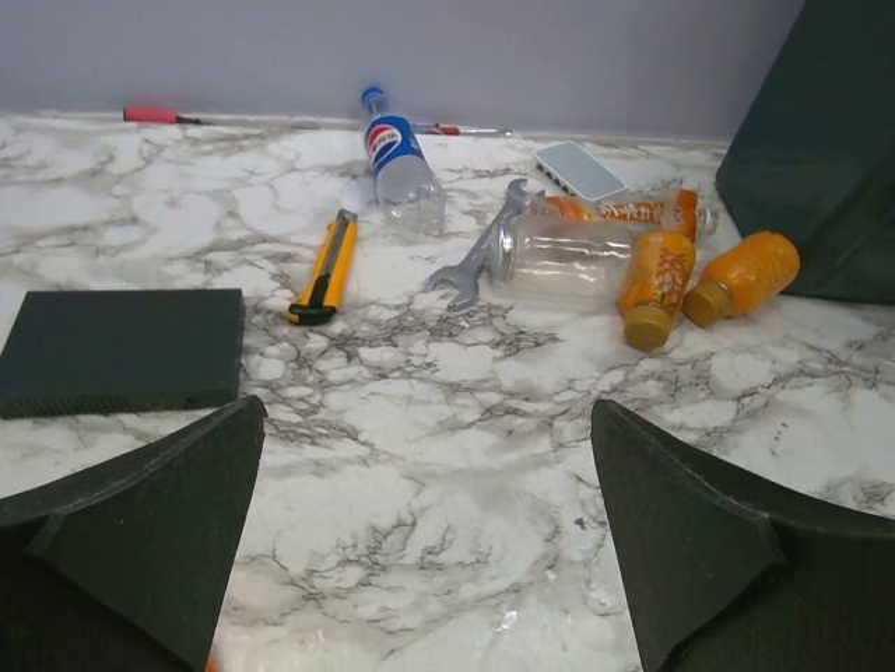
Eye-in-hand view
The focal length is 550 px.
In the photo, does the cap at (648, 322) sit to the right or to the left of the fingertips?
Right.
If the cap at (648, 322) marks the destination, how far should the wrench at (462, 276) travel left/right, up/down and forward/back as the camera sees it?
16.2 centimeters to the right / 4.6 centimeters down / 4.7 centimeters back.
